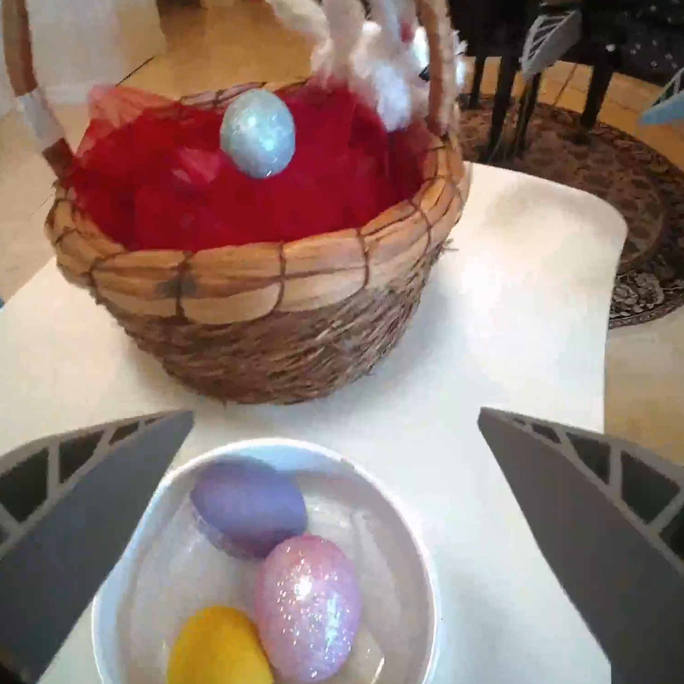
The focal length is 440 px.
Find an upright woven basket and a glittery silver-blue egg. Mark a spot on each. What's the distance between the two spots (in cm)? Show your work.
Upright woven basket: pixel (256, 283), depth ≈ 17.9 cm
Glittery silver-blue egg: pixel (259, 132), depth ≈ 22.6 cm
Difference across the image ≈ 7.9 cm
Depth difference = 22.6 - 17.9 = 4.7 cm
Distance = sqrt(difference across the image^2 + depth difference^2) = sqrt(7.9^2 + 4.7^2) = 9.2 cm
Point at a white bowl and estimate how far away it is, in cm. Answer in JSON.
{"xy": [415, 569], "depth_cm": 17.2}
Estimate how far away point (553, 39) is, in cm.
28.4
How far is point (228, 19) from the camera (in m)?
3.750
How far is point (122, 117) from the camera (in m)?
0.245
